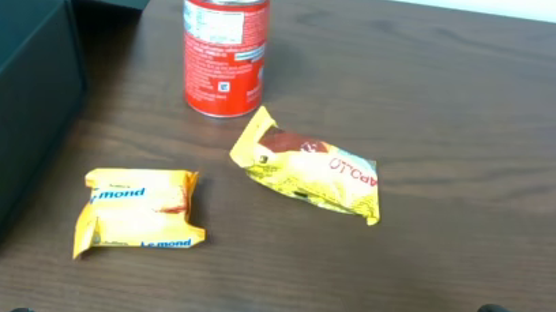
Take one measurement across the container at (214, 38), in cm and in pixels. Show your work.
Actual span ≈ 6.1 cm
Endpoints: (184, 38), (266, 38)
Span in pixels = 266 - 184 = 82 px
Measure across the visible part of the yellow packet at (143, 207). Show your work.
Actual span ≈ 6.4 cm
Endpoints: (80, 214), (189, 203)
Span in pixels = sqrt((189 - 80)^2 + (214 - 203)^2) = 110 px
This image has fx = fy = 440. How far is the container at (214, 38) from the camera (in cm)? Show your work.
Depth = focal length * actual span / span in pixels = 440 * 6.1 / 82 = 32.7 cm
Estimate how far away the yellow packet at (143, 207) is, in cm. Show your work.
Depth = focal length * actual span / span in pixels = 440 * 6.4 / 110 = 25.6 cm
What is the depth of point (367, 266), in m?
0.275
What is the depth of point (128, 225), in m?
0.259
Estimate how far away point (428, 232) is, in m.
0.299
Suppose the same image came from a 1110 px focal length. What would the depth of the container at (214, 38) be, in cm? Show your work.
Depth = focal length * actual span / span in pixels = 1110 * 6.1 / 82 = 82.6 cm
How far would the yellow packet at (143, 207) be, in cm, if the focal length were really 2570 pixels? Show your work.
Depth = focal length * actual span / span in pixels = 2570 * 6.4 / 110 = 149.5 cm
